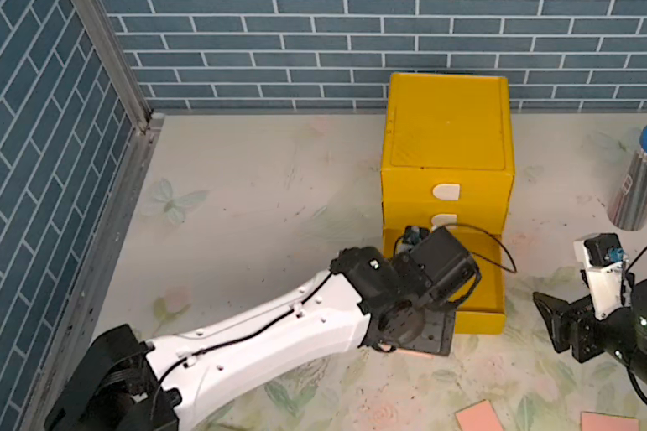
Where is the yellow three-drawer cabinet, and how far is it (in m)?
(447, 161), 0.871 m
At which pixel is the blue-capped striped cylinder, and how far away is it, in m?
(640, 189), 0.982 m
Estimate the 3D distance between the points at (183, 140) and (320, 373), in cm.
56.2
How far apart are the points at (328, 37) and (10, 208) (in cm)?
57.2
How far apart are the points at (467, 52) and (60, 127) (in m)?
0.707
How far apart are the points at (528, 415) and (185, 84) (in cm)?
87.4
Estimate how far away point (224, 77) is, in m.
1.208
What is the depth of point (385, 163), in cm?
87.0
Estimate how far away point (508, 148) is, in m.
0.889
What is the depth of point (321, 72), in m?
1.199
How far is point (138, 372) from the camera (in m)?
0.472
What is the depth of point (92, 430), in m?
0.453
